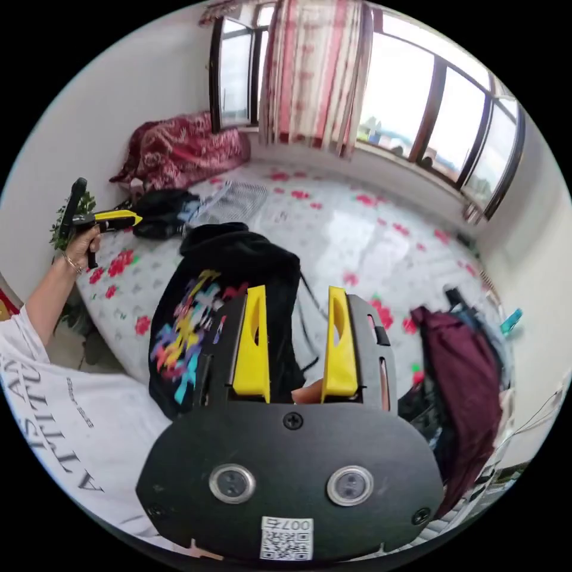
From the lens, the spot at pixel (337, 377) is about 6.2 cm away.
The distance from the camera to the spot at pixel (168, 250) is 70.5 cm.
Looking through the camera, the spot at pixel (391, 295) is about 65.1 cm away.
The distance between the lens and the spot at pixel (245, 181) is 119.4 cm.
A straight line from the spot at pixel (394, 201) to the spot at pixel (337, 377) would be 181.1 cm long.
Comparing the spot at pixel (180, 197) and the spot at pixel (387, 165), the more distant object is the spot at pixel (387, 165).
